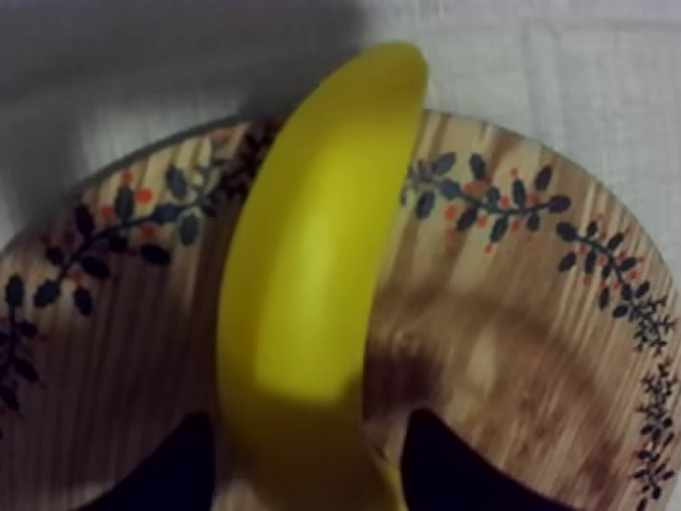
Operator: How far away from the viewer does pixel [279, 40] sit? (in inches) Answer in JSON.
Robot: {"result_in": 6.2}
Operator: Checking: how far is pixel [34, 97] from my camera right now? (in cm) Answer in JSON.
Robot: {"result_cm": 14.1}
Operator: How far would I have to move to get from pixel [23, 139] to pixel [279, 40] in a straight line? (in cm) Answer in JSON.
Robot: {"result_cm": 8.9}
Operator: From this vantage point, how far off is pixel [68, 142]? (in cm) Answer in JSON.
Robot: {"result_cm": 14.8}
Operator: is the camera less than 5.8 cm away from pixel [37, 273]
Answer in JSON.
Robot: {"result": false}
